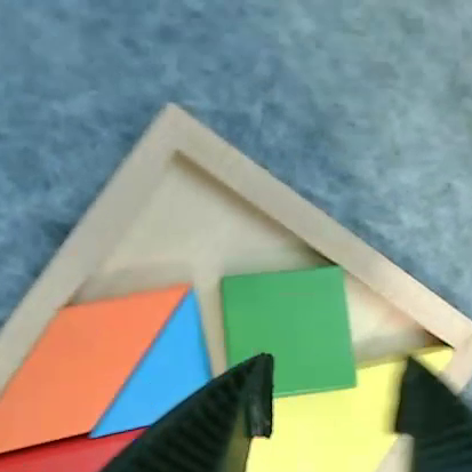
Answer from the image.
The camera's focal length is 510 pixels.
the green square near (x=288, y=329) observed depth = 15.0 centimetres
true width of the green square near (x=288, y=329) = 3.6 centimetres
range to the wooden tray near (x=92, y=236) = 14.1 centimetres
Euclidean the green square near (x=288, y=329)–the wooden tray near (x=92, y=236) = 6.0 centimetres
